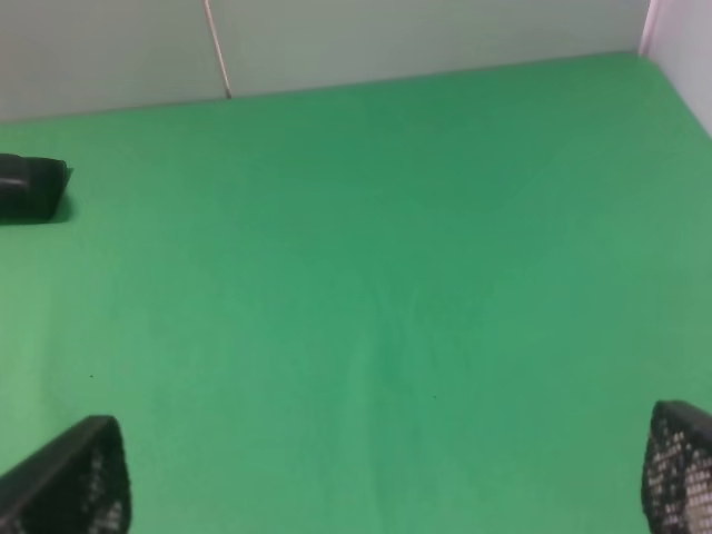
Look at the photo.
Between point column 463, row 441 and point column 307, row 169, the one that lies farther from the camera is point column 307, row 169.
The distance of point column 63, row 223 from point column 623, row 422 is about 42.3 centimetres.
In the real scene, point column 517, row 58 and point column 42, row 327 are separated by 47.4 centimetres, point to point.
From the viewpoint of this photo, point column 517, row 58 is 64.7 centimetres away.
